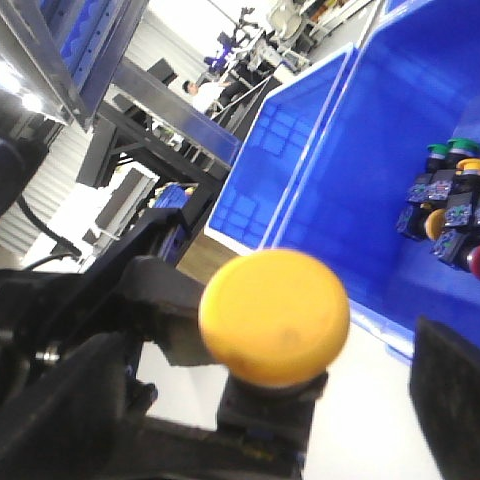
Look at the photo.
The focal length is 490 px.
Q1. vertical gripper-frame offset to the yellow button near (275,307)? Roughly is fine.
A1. up 10 millimeters

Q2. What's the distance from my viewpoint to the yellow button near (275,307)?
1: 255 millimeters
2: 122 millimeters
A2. 2

